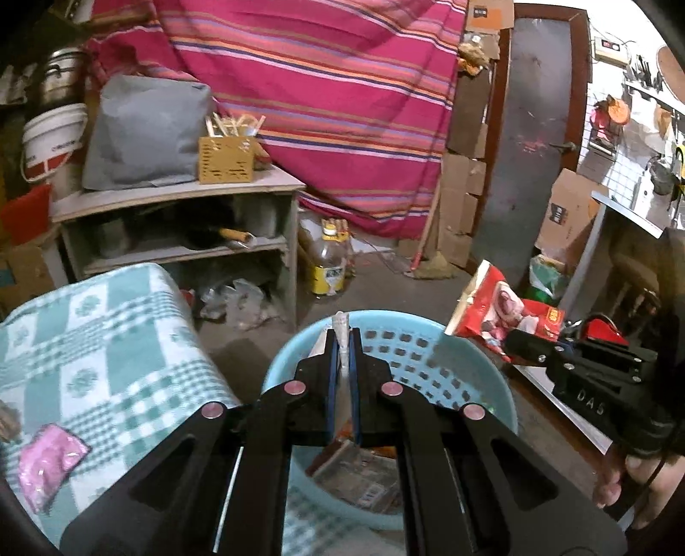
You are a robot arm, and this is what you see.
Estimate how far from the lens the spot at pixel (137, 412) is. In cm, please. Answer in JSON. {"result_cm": 16.6}
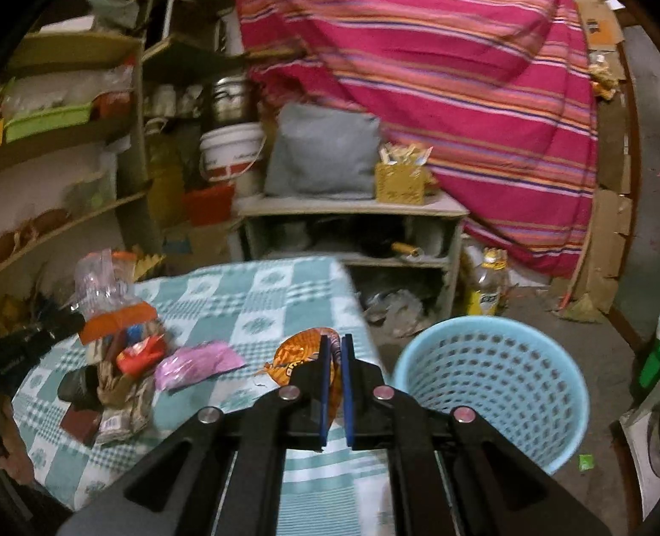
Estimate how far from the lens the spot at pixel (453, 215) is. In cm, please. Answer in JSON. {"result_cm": 73.0}
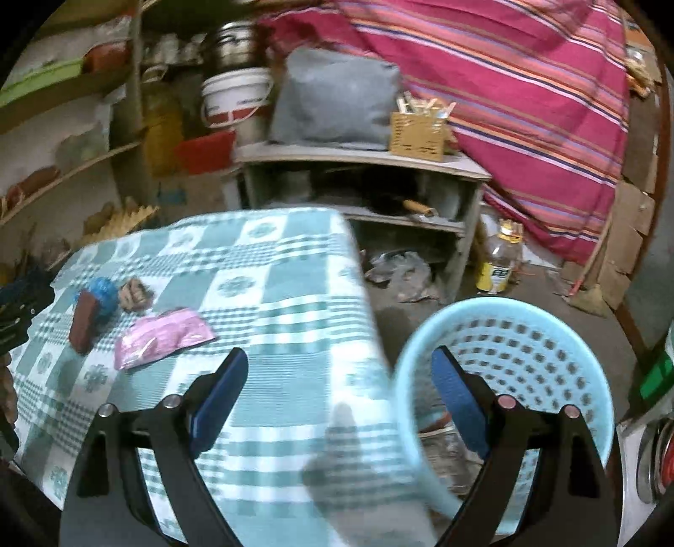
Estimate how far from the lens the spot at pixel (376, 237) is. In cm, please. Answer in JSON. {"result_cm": 101.9}
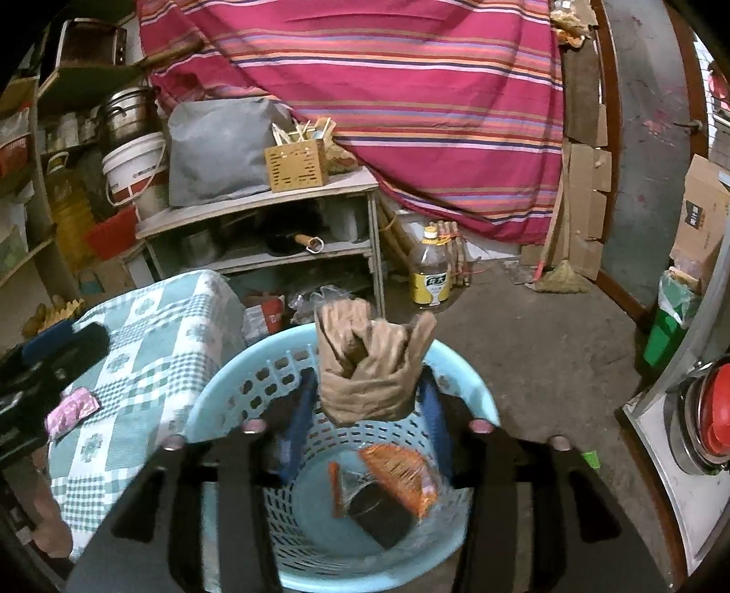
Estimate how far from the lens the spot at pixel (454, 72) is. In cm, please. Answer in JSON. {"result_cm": 78.4}
